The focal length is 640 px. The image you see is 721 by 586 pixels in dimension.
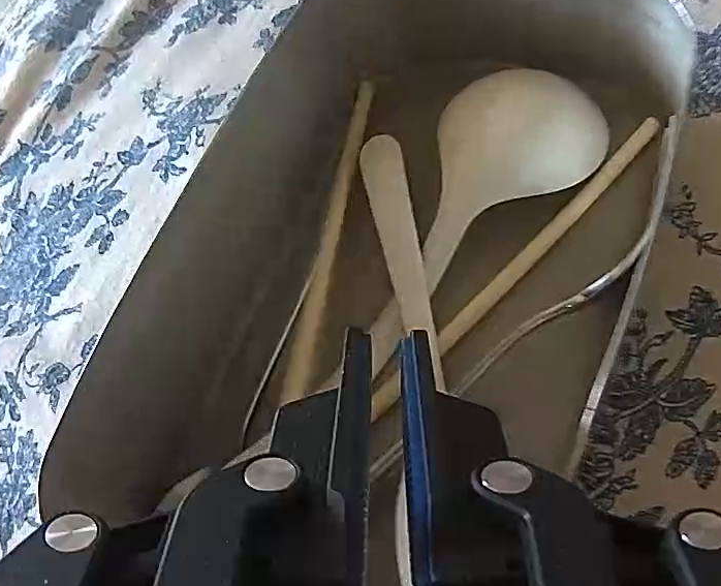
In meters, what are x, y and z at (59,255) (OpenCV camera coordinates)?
(-0.133, -0.013, 0.259)

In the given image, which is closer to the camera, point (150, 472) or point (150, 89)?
point (150, 472)

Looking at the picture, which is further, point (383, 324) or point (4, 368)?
point (4, 368)

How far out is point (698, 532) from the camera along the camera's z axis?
7.0 centimetres

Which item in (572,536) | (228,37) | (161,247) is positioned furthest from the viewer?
(228,37)

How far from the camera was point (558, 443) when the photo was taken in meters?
0.167

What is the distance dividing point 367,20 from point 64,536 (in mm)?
189

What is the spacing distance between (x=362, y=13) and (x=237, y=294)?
4.08 inches

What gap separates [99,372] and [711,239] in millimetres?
181

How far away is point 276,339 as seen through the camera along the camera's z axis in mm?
208

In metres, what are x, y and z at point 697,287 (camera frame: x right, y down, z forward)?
(0.099, 0.001, 0.169)

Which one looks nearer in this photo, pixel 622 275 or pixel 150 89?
pixel 622 275

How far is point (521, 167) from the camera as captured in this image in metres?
0.183

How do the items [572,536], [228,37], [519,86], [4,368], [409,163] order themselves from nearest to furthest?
[572,536] → [519,86] → [409,163] → [4,368] → [228,37]

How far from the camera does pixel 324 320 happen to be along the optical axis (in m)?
0.204

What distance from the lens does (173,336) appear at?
18.4cm

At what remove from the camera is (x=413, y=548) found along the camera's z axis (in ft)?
0.256

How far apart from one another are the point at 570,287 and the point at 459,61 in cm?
9.4

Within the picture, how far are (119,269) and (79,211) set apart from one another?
45 millimetres

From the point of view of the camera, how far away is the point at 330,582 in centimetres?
7.2

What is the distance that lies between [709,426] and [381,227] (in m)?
0.114

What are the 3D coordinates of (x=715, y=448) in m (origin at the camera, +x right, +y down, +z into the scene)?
(0.096, 0.046, 0.152)

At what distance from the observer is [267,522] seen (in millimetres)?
78
